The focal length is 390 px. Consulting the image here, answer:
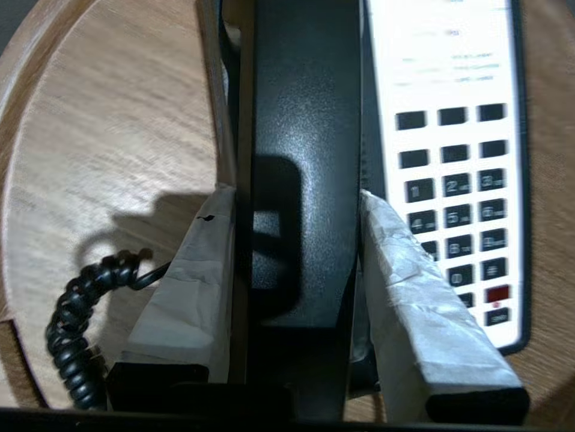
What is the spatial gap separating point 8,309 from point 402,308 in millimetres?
187

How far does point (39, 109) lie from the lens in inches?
7.42

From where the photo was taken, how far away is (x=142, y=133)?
20.3 cm

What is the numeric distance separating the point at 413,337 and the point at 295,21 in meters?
0.07

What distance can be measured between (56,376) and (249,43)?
179 mm

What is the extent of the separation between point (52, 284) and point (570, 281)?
31.7 centimetres

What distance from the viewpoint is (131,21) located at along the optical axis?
0.656 feet

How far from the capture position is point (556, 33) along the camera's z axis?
26.2 cm

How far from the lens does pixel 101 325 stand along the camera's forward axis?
19.1 centimetres

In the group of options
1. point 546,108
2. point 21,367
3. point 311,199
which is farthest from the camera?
point 546,108

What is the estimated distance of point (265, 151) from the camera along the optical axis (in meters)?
0.09

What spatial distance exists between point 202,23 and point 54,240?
5.16 inches

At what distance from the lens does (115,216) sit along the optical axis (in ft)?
0.65

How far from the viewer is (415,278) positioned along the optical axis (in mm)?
77

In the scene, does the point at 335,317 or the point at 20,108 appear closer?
the point at 335,317

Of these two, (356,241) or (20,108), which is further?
(20,108)

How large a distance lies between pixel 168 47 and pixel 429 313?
7.45 inches

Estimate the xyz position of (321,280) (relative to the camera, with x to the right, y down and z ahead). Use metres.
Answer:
(0.008, 0.015, 0.093)

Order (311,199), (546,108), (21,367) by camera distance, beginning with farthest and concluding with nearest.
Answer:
(546,108) → (21,367) → (311,199)

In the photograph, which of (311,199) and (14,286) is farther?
(14,286)

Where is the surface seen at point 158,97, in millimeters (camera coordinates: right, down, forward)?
(-67, -62, 203)

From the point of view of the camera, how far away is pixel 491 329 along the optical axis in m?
0.21

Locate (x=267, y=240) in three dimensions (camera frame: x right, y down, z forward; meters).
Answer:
(-0.005, 0.006, 0.091)
